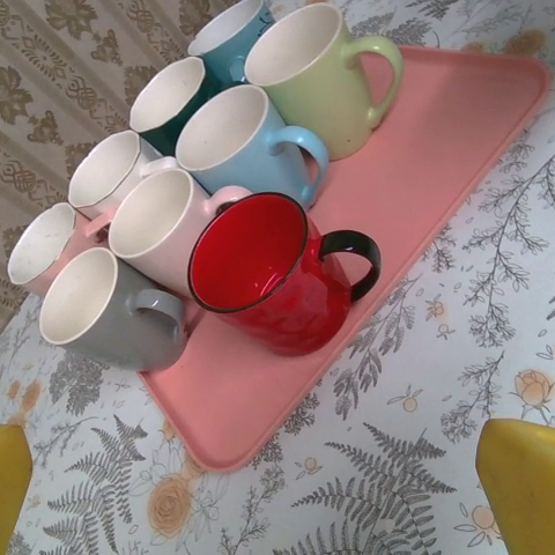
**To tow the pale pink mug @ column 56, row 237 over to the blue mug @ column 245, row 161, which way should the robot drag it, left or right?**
Right

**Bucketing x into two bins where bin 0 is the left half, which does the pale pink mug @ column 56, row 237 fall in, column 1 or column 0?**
Column 0

